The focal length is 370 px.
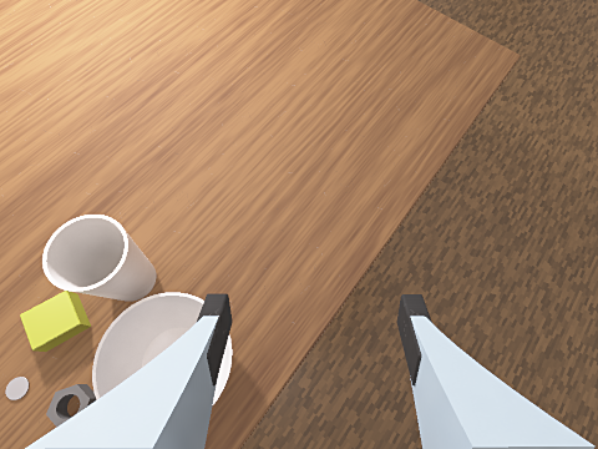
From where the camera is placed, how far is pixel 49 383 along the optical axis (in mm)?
369

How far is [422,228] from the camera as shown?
1.153 metres

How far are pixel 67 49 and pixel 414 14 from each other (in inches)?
19.76

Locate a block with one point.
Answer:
(55, 321)

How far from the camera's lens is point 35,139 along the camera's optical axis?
1.560ft

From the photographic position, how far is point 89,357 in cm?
37.8

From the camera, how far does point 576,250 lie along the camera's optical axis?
3.675 ft

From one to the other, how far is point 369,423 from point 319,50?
2.898 ft

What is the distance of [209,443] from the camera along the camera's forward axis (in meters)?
0.347

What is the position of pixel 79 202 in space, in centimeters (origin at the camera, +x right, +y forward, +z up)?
(-25.0, 44.2, 2.5)

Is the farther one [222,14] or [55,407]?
[222,14]

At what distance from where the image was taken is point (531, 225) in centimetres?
115.4

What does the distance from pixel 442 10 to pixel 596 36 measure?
649 mm

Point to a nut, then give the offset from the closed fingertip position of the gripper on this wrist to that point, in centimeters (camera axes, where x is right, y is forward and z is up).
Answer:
(64, 398), offset (-21.9, 20.7, -12.5)

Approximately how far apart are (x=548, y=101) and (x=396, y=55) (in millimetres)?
1168

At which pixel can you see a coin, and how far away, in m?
[18,388], 0.366 m

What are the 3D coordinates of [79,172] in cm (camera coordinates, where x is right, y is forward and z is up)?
(-25.8, 45.7, 6.1)

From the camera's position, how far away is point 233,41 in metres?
0.538

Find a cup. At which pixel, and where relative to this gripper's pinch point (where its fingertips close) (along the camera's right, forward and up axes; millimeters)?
[96, 257], offset (-203, 230, 1)
